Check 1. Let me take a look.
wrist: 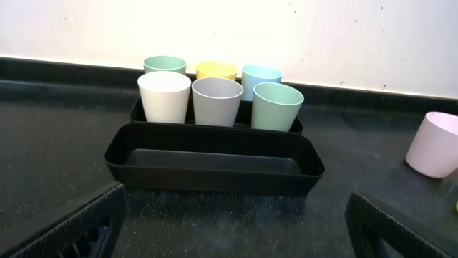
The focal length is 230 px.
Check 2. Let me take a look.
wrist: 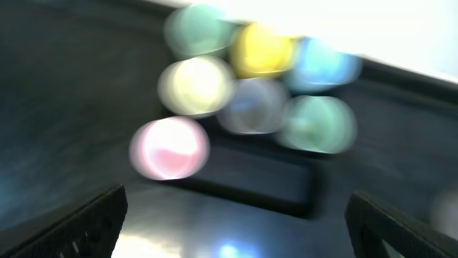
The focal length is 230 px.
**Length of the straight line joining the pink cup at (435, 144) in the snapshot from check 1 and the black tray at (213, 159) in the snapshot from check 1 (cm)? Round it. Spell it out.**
Thirty-four centimetres.

